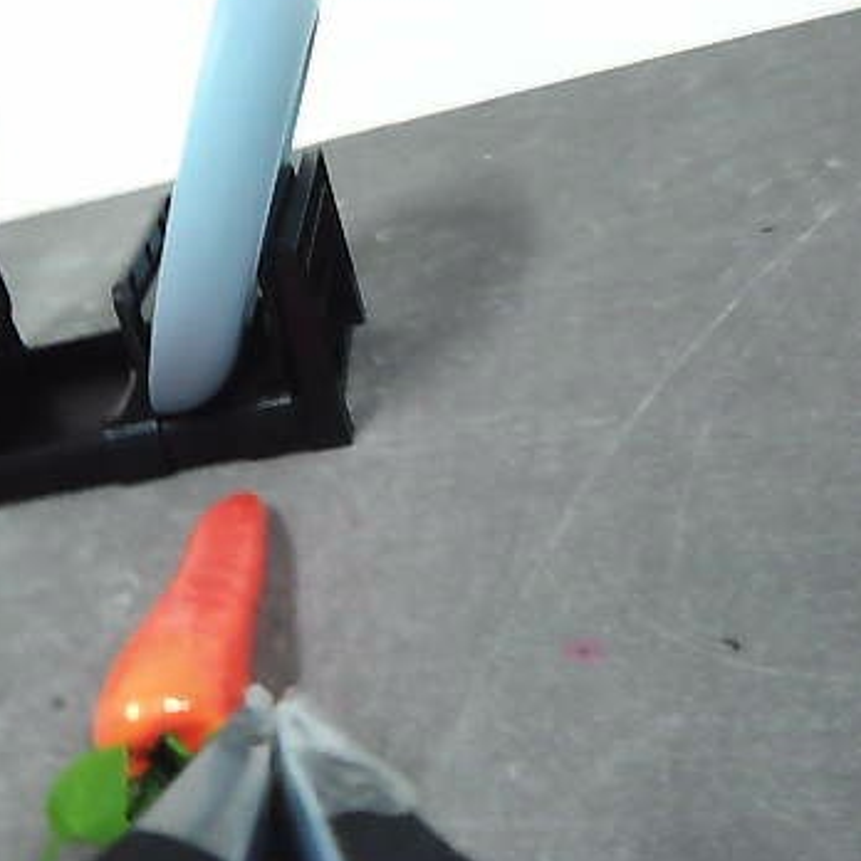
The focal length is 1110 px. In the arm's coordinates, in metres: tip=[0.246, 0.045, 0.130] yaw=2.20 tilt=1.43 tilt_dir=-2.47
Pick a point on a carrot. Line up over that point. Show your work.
Carrot: pixel (176, 681)
Spot straight below the gripper: below the image
Error right in the image ≈ -0.047 m
Error up in the image ≈ 0.122 m
Image right, in the arm's axes = (cos(yaw), sin(yaw)) = (cos(2.20), sin(2.20)) = (-0.589, 0.808)
Image up, in the arm's axes = (-sin(yaw), cos(yaw)) = (-0.808, -0.589)
Move = error right * image right + error up * image up = -0.047 * (-0.589, 0.808) + 0.122 * (-0.808, -0.589) = (-0.071, -0.110) m
New position = tip + move = (0.246, 0.045) + (-0.071, -0.110) = (0.175, -0.065) m
Length of the move = sqrt((-0.071)^2 + (-0.110)^2) = 0.131 m
Lined up before the move (within 0.02 m)? 0.131 >= 0.02, so no
